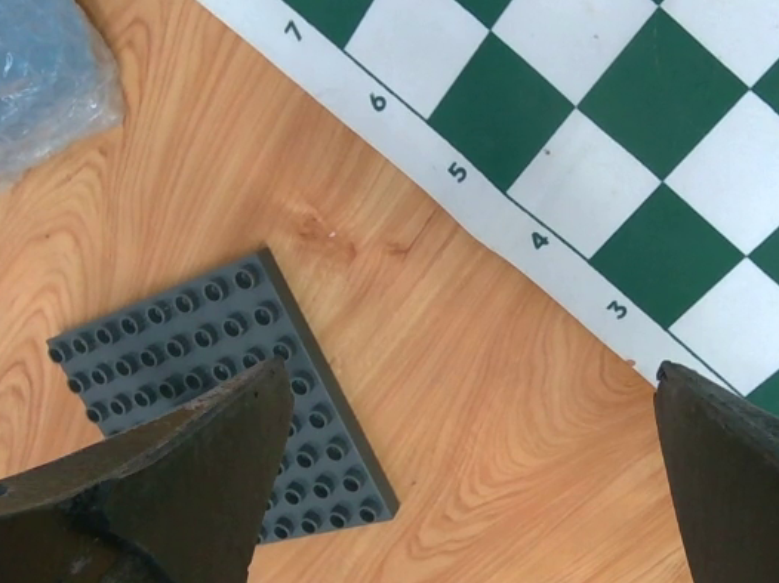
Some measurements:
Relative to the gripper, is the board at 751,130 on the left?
no
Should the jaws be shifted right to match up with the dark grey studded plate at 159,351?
no
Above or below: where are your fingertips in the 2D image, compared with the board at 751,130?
below
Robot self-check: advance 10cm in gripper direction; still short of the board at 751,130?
no
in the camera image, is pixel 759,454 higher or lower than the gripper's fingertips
lower
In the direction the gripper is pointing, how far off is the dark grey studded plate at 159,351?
7.4cm
